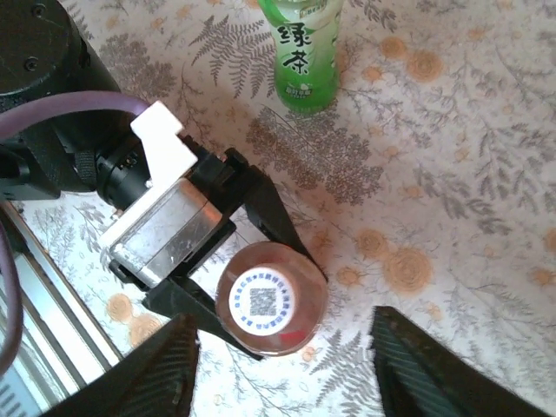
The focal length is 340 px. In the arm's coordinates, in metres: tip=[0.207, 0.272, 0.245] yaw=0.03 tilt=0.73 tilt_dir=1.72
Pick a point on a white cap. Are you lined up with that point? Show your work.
White cap: pixel (261, 294)
Where the gripper would land if lowered vertically: (298, 316)
Error right in the picture ≈ -0.015 m
Error up in the picture ≈ 0.008 m
Picture right, in the arm's axes = (cos(yaw), sin(yaw)) = (cos(0.03), sin(0.03)) = (1.000, 0.030)
Picture up, in the arm's axes = (-sin(yaw), cos(yaw)) = (-0.030, 1.000)
Move = error right × picture right + error up × picture up = -0.015 × (1.000, 0.030) + 0.008 × (-0.030, 1.000) = (-0.015, 0.008) m
Target = tip + move = (0.207, 0.272) + (-0.015, 0.008) = (0.192, 0.280) m
Distance to move = √((-0.015)² + 0.008²) = 0.017 m
Lined up (within 0.02 m)? 0.017 < 0.02, so yes
